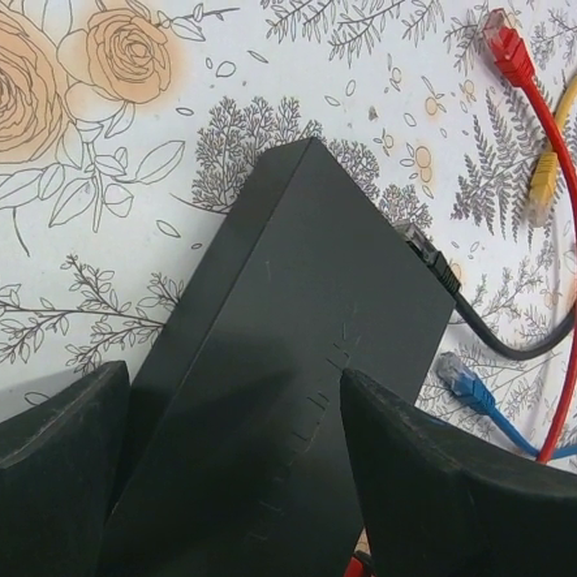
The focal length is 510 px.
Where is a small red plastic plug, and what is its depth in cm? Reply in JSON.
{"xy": [504, 42], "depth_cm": 23.9}
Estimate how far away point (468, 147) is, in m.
0.250
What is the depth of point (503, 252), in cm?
27.7
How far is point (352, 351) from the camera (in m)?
0.172
